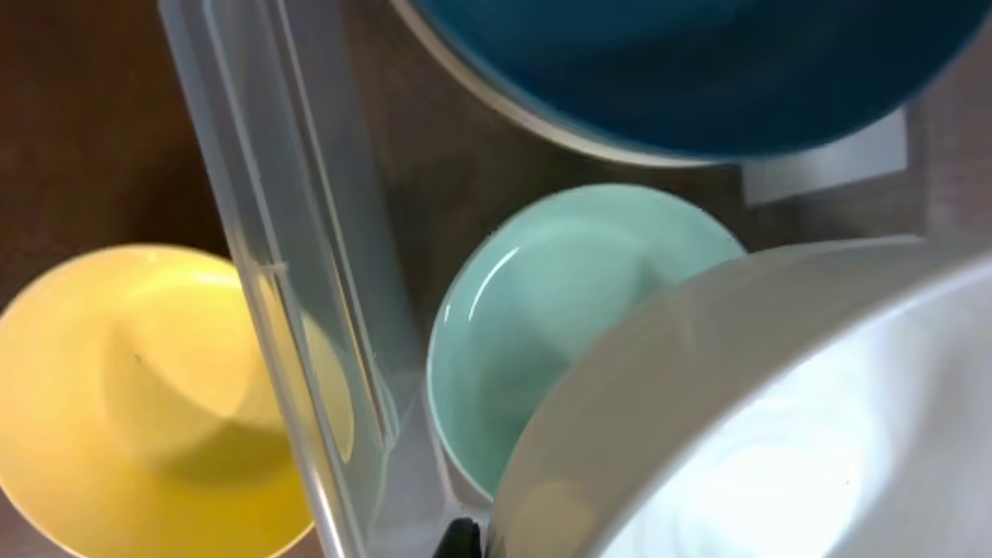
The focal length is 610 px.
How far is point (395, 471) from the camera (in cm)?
26.0
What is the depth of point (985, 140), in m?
0.255
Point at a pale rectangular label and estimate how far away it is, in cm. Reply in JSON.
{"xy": [829, 166], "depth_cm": 24.8}
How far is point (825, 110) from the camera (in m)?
0.173
